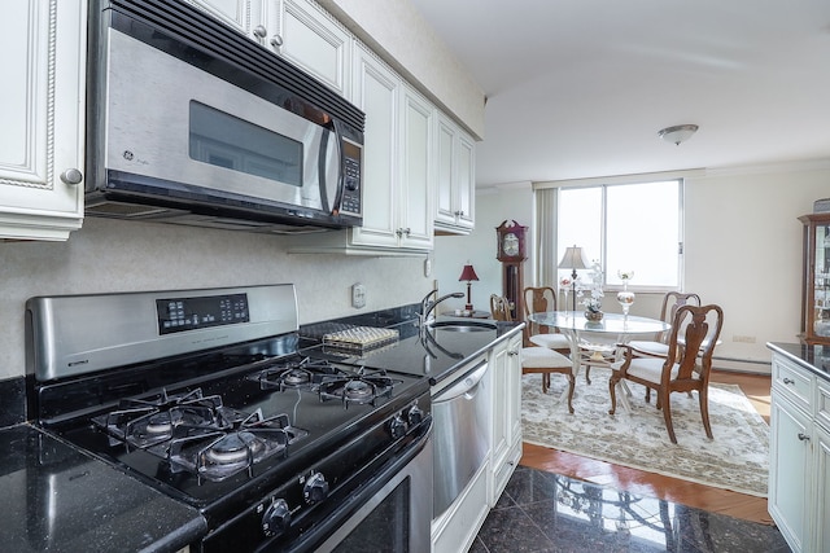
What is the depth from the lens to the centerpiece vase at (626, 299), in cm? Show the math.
Opposite edges: (627, 278), (627, 316)
Actual span across the line of sight: about 35.6 cm
Span in the image = 316 - 278 = 38 px
Focal length: about 400 px
Distance = focal length * actual span / span in the image = 400 * 35.6 / 38 = 374.7 cm
